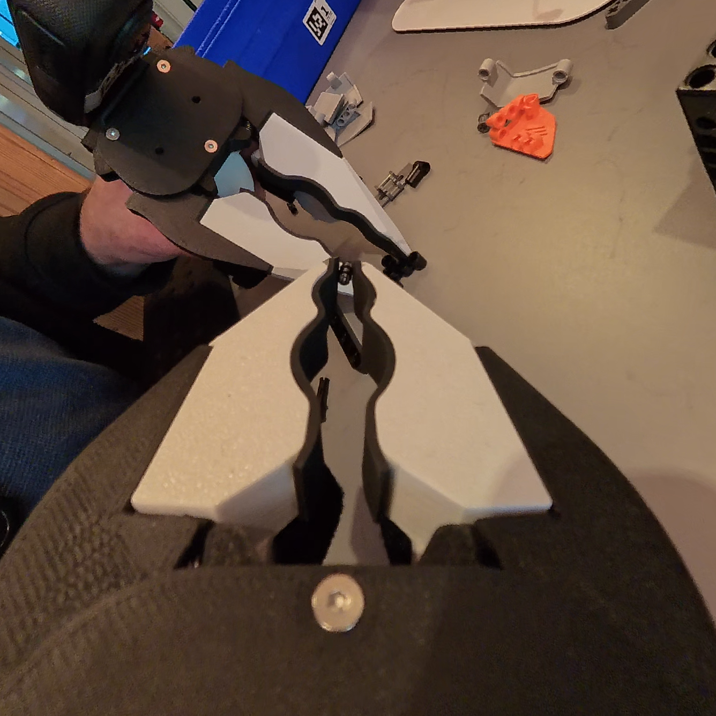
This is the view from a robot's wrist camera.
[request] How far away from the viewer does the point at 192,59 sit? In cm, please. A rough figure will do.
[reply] 18 cm
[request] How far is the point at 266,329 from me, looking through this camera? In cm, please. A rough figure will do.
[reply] 10 cm
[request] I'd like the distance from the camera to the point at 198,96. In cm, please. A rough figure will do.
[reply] 19 cm
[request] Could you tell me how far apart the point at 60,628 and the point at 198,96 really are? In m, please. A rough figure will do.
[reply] 0.21 m
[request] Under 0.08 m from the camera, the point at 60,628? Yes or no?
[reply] Yes
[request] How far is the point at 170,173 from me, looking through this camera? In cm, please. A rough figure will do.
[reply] 19 cm
